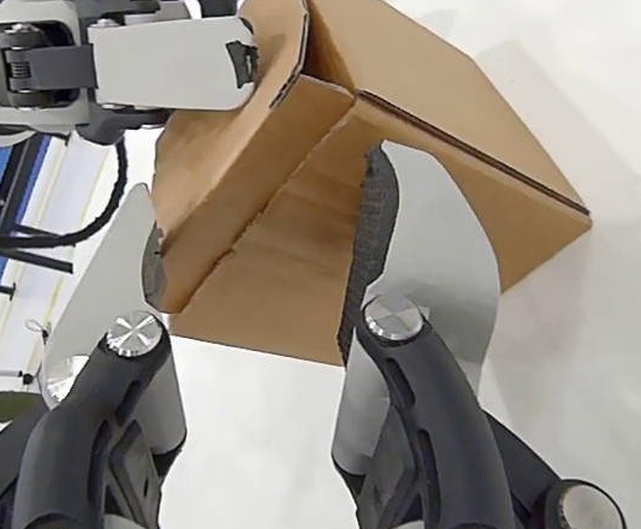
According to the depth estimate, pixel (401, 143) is 4.7 in from the camera.
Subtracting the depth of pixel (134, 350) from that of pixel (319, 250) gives 2.0 in.
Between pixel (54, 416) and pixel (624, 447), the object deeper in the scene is pixel (624, 447).
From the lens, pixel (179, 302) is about 5.5 in away.
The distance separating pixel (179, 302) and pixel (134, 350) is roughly 2.0 in.
